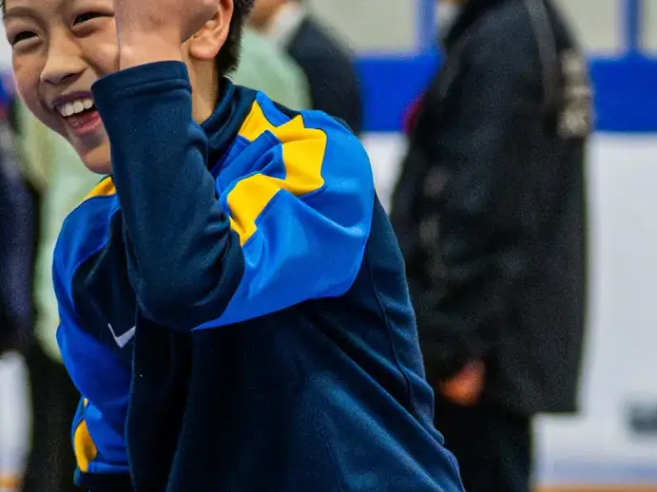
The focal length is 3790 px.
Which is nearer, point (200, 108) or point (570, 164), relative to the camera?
point (200, 108)

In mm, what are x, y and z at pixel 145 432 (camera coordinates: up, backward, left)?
(-152, -3083, 149)

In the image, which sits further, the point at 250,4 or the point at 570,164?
the point at 570,164

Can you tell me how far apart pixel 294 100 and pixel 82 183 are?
56cm

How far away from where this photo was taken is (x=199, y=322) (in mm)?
2771

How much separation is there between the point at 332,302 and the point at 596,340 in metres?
16.3

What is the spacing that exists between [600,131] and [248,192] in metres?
16.7

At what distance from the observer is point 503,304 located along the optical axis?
22.9ft

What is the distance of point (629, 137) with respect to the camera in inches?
766

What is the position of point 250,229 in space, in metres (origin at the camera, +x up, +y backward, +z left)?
(0.01, -2.89, 0.06)

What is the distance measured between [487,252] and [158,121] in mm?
4310

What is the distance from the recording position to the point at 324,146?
304cm

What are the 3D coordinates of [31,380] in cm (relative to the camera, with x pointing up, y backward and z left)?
(-29, -803, 63)

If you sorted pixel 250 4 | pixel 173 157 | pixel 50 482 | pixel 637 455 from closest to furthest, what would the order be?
1. pixel 173 157
2. pixel 250 4
3. pixel 50 482
4. pixel 637 455

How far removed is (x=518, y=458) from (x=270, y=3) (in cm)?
184

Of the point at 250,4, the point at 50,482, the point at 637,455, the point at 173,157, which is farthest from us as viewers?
the point at 637,455

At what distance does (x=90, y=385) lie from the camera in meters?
3.24

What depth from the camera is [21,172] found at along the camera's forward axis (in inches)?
323

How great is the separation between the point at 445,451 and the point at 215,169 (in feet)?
1.07

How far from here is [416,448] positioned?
3085 mm

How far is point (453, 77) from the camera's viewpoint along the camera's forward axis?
709cm

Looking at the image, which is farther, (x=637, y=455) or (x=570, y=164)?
(x=637, y=455)

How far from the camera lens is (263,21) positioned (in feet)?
28.2
